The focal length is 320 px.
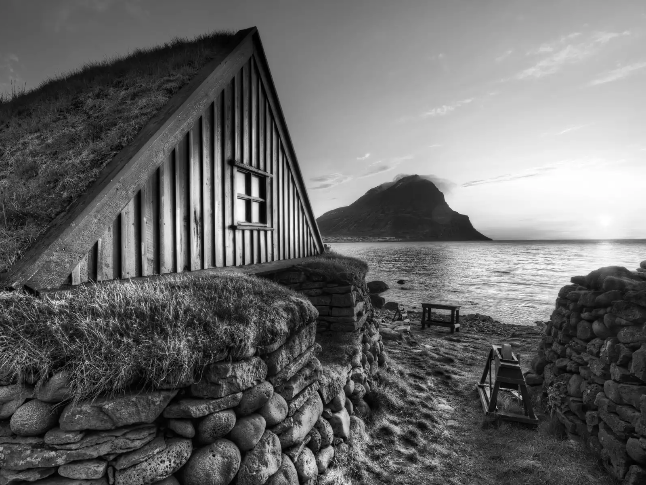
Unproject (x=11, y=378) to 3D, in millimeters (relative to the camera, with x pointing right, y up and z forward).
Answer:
(-2468, -1073, 2477)

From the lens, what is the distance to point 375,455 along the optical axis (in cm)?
473

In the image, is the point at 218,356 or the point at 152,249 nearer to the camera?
the point at 218,356

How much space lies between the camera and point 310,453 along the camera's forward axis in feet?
12.8

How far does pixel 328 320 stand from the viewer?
7.06 metres

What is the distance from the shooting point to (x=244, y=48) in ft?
22.8

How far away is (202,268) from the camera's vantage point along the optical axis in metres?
5.60

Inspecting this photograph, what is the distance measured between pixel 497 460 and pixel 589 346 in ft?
8.19

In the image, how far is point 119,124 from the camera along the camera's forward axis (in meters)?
5.77

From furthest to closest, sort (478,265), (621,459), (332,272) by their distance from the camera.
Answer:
(478,265) → (332,272) → (621,459)

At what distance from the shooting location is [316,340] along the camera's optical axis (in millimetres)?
6763

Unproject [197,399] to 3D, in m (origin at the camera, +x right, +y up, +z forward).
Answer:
(-1.14, -1.43, 2.87)

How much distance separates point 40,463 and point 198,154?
15.1 ft

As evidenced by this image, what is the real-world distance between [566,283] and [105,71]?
1709 inches

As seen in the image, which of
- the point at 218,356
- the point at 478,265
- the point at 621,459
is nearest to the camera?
the point at 218,356

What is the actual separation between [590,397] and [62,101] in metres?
13.1

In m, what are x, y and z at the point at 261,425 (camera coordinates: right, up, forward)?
(-0.63, -1.87, 3.25)

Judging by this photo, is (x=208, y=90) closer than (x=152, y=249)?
No

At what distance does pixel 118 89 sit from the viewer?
797 centimetres

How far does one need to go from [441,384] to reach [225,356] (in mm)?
6199

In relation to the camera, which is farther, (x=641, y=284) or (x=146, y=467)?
(x=641, y=284)

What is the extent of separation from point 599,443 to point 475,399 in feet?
7.35

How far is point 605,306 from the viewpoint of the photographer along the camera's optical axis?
534cm
